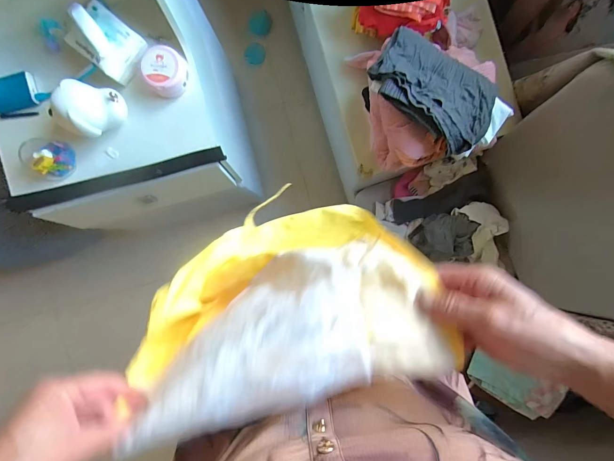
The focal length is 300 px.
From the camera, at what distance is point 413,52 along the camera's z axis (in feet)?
2.209

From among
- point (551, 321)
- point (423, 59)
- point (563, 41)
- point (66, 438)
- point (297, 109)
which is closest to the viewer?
point (551, 321)

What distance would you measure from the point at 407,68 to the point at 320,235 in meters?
0.475

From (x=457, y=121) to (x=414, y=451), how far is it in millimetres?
642

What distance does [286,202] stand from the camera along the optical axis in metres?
1.315

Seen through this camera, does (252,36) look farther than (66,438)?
Yes

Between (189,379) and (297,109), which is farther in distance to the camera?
(297,109)

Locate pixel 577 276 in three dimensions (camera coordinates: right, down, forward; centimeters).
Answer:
(76.9, 13.1, 81.1)

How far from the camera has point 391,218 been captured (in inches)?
38.85

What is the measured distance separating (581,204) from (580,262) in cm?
16.2

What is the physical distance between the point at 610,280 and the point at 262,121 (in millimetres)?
1308

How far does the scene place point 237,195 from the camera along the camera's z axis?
4.813ft

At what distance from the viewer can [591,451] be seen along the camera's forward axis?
2.379ft

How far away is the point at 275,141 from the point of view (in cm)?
132.6

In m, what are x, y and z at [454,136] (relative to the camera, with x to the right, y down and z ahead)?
(0.327, -0.206, 0.647)

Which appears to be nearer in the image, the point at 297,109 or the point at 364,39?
the point at 364,39

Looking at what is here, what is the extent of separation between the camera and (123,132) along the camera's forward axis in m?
0.738

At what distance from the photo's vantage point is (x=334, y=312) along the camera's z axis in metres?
0.260

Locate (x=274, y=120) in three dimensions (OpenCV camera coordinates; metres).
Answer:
(-0.142, -0.483, 1.322)

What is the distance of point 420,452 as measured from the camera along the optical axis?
0.655 ft

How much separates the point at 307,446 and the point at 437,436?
0.320 feet

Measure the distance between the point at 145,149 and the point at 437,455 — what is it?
0.821 meters

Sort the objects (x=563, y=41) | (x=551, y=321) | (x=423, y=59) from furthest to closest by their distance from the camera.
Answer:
(x=563, y=41) > (x=423, y=59) > (x=551, y=321)
